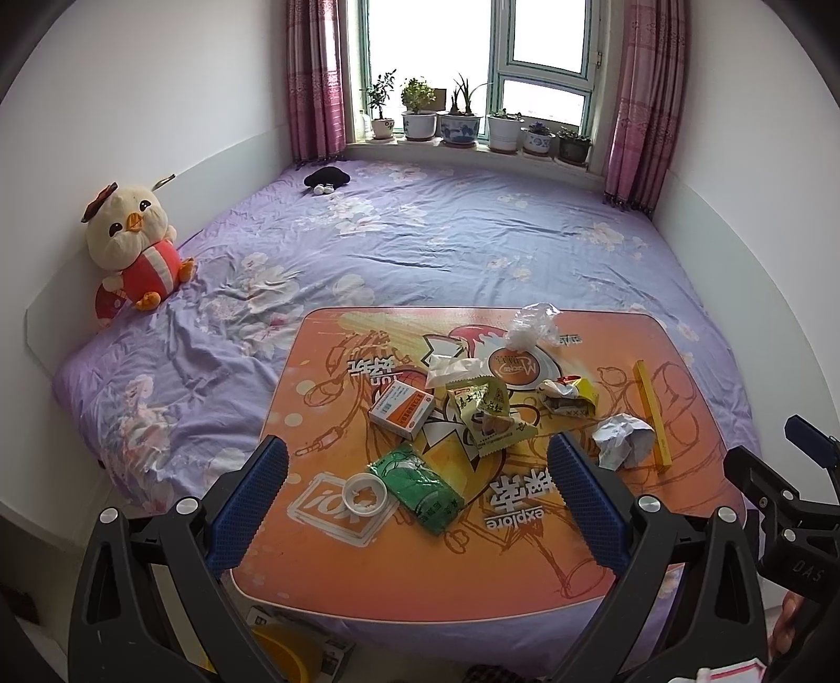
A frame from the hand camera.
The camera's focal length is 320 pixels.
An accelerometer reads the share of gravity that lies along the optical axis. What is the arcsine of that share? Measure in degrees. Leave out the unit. 44
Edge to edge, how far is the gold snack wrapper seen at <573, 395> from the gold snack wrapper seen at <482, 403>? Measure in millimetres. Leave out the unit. 39
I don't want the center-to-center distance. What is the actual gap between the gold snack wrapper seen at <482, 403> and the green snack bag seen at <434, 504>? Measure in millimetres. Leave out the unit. 42
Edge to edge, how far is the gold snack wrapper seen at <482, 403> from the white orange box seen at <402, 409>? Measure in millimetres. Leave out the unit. 17
